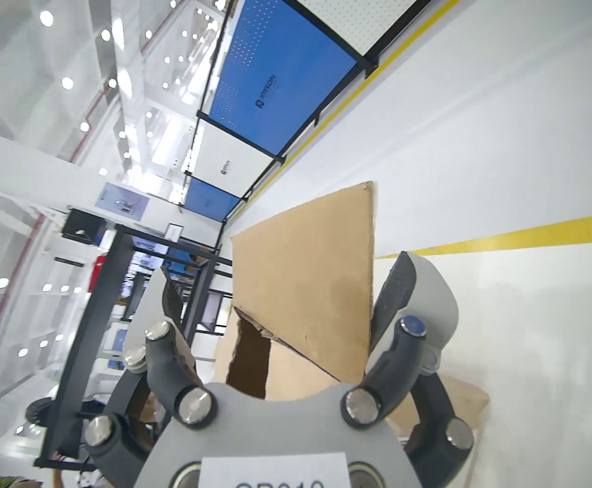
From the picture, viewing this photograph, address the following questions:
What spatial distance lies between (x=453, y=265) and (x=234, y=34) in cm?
221.0

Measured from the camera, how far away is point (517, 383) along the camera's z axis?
0.549ft

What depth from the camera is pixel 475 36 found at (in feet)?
3.134

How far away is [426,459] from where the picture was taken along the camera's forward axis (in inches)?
2.46

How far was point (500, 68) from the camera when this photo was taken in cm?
81.8

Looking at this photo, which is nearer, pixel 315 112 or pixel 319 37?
pixel 319 37

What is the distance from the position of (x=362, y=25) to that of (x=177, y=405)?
2.230 meters

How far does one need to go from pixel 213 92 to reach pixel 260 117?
0.480 meters

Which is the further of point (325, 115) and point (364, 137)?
point (325, 115)

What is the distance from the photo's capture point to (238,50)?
5.567ft

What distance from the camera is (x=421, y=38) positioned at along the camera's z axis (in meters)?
1.297

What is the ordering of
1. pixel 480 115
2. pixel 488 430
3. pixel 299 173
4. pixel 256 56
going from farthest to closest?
1. pixel 299 173
2. pixel 256 56
3. pixel 480 115
4. pixel 488 430

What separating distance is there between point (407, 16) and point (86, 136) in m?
5.493

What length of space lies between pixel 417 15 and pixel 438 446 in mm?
2265

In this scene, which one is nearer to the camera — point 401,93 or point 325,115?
point 401,93

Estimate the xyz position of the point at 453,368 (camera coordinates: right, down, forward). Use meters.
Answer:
(0.164, 0.118, 0.212)

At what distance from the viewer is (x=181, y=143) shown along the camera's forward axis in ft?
15.417

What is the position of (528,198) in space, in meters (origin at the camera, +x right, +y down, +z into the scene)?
(0.758, -0.157, 0.639)

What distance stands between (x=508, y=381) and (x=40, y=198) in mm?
4810

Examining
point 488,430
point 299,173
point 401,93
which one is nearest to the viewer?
point 488,430

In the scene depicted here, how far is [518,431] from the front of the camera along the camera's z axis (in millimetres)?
154

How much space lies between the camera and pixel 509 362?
0.177 m

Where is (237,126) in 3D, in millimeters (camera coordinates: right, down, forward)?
(-547, -1308, 2393)
